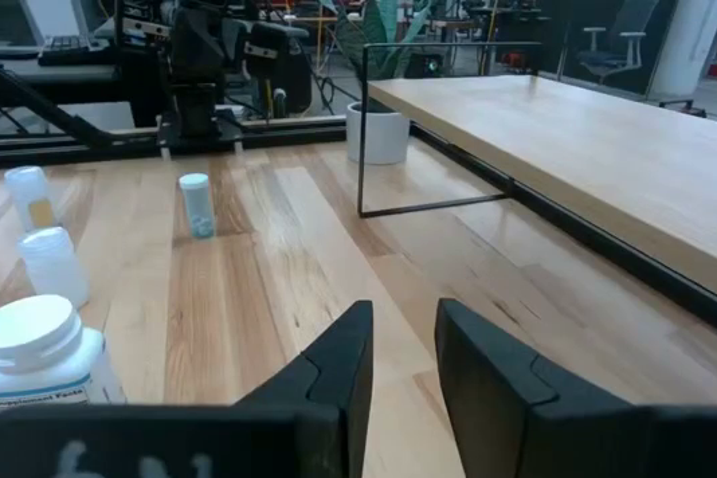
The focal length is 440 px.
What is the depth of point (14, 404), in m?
0.199
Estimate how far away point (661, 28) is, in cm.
314.7
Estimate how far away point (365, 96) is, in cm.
43.2
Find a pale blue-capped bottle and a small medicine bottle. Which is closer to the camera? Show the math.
Pale blue-capped bottle: at (195, 180), depth ≈ 41.3 cm
Small medicine bottle: at (43, 353), depth ≈ 19.4 cm
Comparison: 19.4 < 41.3
Closer: small medicine bottle
